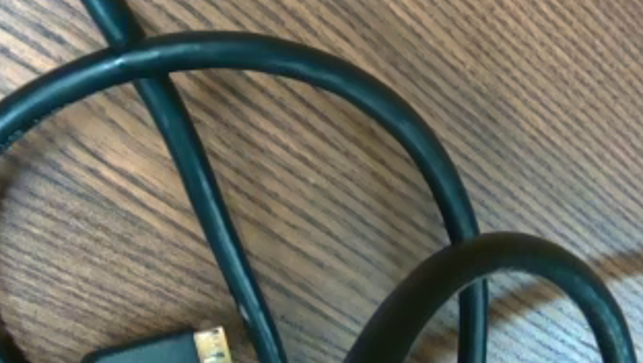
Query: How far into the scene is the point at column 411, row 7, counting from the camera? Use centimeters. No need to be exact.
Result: I'd estimate 13 centimeters.
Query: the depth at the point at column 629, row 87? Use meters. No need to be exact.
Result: Maybe 0.14 meters.
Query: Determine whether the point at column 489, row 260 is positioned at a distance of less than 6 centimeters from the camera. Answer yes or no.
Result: no
